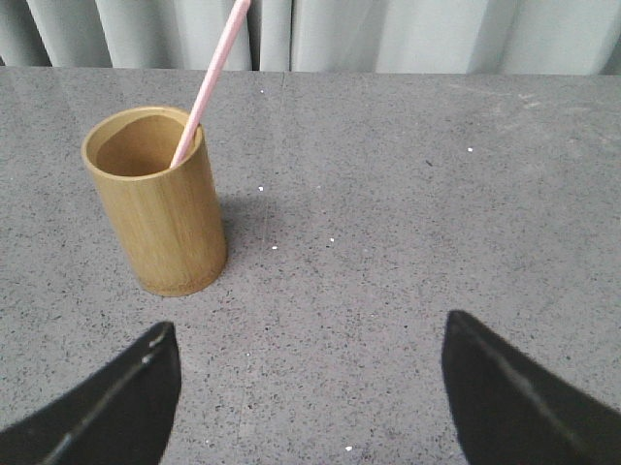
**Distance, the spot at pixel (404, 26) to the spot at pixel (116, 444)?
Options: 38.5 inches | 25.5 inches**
25.5 inches

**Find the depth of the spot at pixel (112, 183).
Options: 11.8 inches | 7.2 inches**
11.8 inches

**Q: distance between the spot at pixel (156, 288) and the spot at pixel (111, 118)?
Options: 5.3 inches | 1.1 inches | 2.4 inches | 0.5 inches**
5.3 inches

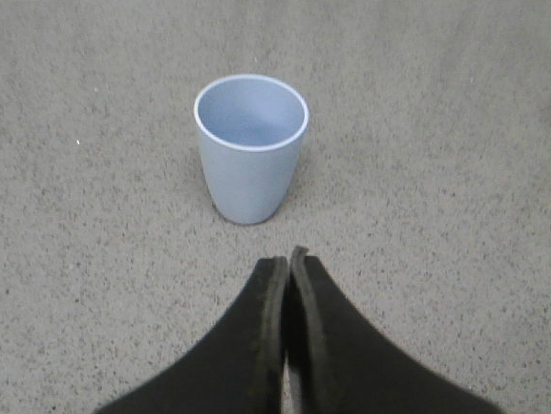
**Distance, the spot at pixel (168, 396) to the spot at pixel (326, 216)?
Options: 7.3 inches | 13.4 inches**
13.4 inches

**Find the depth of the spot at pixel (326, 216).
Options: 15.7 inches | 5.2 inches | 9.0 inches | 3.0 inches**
15.7 inches

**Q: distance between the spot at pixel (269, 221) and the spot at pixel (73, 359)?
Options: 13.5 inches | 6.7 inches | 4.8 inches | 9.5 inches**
6.7 inches

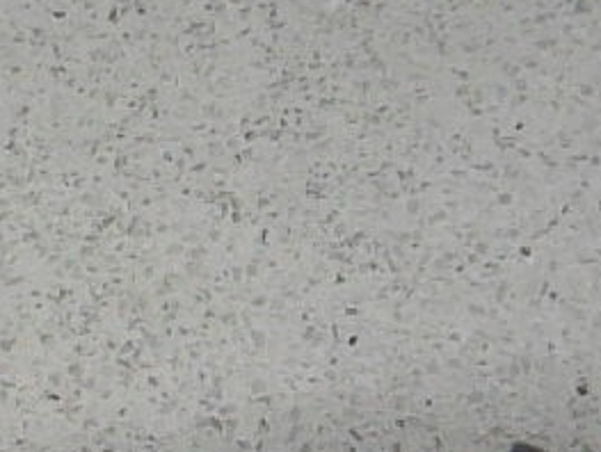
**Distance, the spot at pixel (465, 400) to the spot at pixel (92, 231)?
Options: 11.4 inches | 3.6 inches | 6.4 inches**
3.6 inches

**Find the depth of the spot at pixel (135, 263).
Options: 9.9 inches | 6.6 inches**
9.9 inches

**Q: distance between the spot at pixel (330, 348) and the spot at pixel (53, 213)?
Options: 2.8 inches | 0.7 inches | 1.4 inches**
2.8 inches

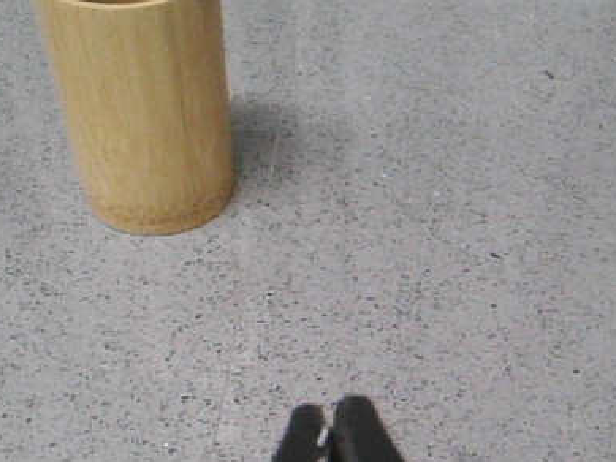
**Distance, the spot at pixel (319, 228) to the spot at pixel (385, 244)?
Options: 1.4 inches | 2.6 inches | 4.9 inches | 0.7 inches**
1.4 inches

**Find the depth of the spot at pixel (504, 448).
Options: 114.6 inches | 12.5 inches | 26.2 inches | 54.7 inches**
12.5 inches

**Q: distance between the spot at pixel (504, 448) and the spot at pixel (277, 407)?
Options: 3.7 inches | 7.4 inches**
3.7 inches

